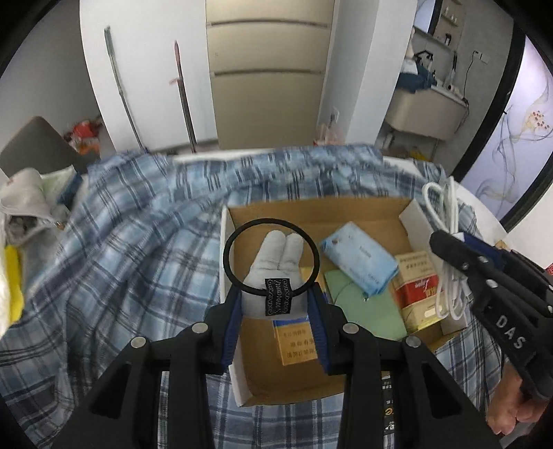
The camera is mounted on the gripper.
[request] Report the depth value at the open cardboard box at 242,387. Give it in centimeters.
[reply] It's about 12.7 cm away.
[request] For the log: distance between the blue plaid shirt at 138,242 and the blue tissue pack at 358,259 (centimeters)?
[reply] About 23.4 cm.
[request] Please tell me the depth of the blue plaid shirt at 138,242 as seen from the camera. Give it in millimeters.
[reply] Somewhere near 200 mm.
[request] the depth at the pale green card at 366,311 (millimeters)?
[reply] Close to 191 mm.
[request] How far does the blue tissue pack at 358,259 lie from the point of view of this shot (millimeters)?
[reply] Estimated at 198 mm.
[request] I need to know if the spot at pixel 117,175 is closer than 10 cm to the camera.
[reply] no
